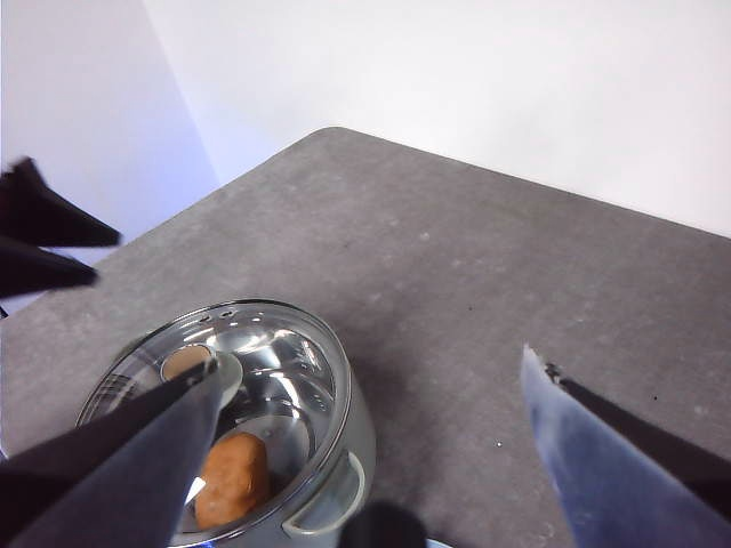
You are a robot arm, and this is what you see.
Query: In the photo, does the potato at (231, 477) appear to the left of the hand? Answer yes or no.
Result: yes
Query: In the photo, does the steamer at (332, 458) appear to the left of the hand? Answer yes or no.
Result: yes
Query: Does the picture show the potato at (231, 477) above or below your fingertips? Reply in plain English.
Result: The potato at (231, 477) appears below the fingertips in the picture.
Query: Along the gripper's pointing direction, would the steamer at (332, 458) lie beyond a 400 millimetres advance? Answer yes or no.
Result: no
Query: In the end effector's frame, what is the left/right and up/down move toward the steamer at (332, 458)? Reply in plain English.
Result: Aligning the claw with the steamer at (332, 458) in the end effector's frame takes 3.1 centimetres left and 20.2 centimetres down.
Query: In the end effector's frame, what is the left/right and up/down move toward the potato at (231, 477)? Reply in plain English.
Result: To line the gripper up with the potato at (231, 477) in its own frame, it should move 11.6 centimetres left and 23.7 centimetres down.
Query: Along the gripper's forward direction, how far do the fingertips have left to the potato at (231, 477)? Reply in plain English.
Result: Depth-wise, along the approach, the potato at (231, 477) lies in front of the fingers by 21.8 centimetres.
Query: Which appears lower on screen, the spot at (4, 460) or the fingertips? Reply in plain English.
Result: The spot at (4, 460) is lower in the picture.
